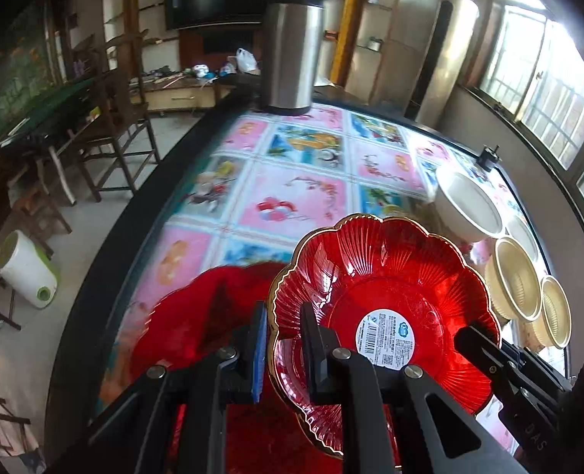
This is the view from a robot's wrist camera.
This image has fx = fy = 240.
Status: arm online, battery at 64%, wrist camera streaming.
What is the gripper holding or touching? A red bowl with a gold scalloped rim
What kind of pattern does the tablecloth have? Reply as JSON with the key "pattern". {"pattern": "colourful patchwork squares with flowers"}
What's the range from the camera to the large white bowl near 467,202? approximately 13.3 inches
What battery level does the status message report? 64%
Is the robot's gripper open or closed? Partly open, around a bowl's rim
